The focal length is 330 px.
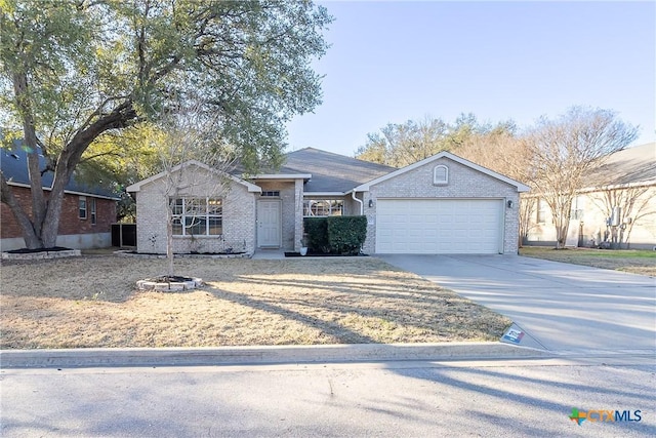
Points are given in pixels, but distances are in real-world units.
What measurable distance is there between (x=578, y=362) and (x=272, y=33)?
35.2 ft

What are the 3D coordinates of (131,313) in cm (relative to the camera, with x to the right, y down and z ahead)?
(-308, 148, 514)

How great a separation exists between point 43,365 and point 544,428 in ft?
16.7

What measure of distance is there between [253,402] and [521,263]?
36.3ft

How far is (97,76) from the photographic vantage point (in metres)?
9.59

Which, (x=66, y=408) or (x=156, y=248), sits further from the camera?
(x=156, y=248)

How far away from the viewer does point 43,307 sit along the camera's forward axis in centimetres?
552

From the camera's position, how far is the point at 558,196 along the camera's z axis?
17750 mm

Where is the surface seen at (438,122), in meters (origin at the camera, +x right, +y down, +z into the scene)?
(11.30, -9.88, 33.69)

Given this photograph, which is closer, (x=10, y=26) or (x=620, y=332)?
(x=620, y=332)

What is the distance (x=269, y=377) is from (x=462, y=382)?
199 cm

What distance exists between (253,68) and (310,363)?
8.87m

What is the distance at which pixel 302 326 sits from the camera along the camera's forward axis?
461 cm

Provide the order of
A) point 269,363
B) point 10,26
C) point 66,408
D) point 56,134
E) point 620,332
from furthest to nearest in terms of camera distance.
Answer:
point 56,134 → point 10,26 → point 620,332 → point 269,363 → point 66,408

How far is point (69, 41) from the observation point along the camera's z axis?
25.7 feet

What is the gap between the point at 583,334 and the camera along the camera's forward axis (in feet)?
15.0

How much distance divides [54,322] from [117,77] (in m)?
7.93

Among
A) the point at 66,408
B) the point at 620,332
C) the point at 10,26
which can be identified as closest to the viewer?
the point at 66,408

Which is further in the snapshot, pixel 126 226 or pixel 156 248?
pixel 126 226

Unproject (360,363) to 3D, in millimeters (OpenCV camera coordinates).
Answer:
(373, 1668, 3789)

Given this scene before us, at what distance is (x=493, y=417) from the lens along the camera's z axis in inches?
108

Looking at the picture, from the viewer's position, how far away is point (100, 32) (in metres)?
9.41

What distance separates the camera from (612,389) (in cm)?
322
